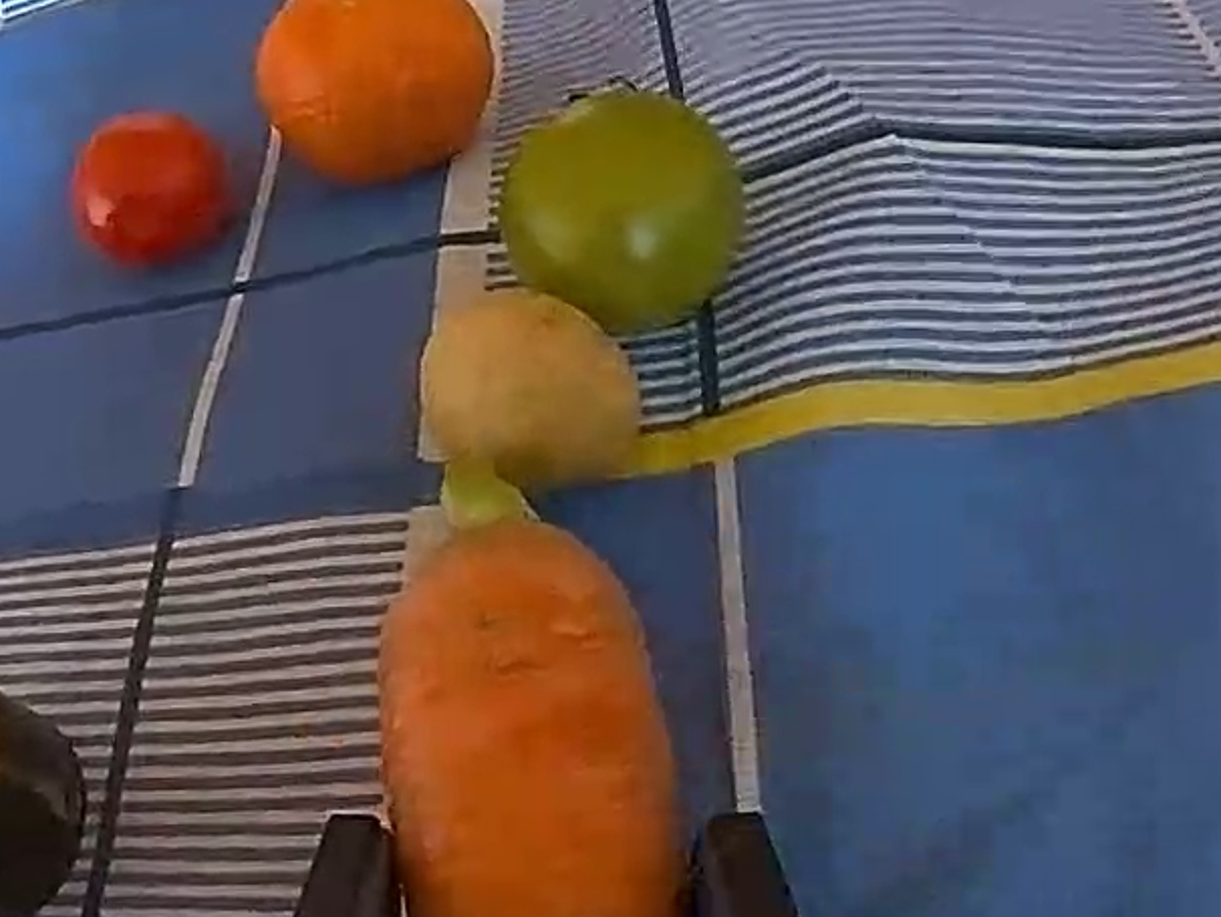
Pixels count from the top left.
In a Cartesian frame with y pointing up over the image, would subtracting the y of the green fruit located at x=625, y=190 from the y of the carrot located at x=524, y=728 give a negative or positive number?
negative
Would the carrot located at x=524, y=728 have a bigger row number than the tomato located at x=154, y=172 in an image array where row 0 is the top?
yes
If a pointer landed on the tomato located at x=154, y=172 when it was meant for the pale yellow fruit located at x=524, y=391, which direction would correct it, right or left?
right
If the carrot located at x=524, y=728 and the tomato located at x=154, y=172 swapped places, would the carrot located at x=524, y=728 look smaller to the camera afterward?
yes
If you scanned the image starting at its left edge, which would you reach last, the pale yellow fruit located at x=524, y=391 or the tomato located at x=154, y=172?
the pale yellow fruit
